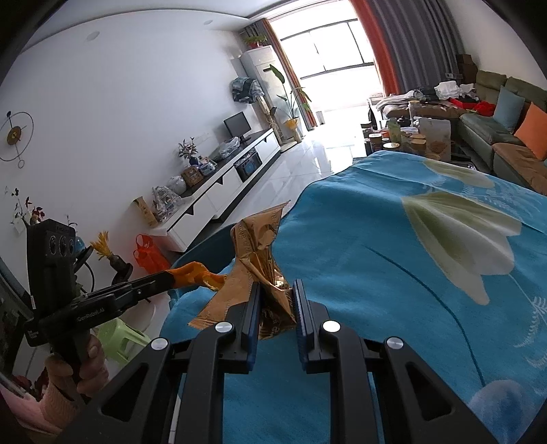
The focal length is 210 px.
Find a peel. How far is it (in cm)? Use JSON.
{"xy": [198, 273], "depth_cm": 19.0}
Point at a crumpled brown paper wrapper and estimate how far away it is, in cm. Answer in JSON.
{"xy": [255, 260], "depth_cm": 13.0}
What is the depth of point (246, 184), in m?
2.133
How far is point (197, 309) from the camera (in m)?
0.204
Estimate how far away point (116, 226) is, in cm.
131.4
